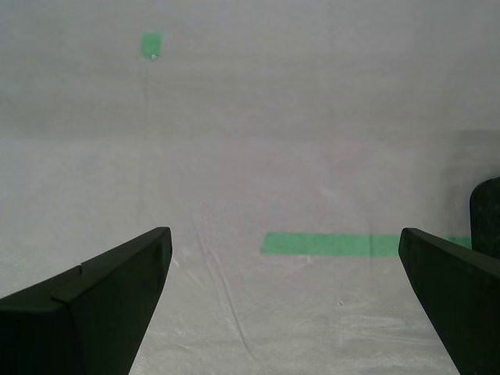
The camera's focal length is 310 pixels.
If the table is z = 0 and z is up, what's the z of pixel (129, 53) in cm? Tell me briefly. Pixel (129, 53) is 0.0 cm above the table.
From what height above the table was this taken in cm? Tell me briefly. The camera is 27.4 cm above the table.
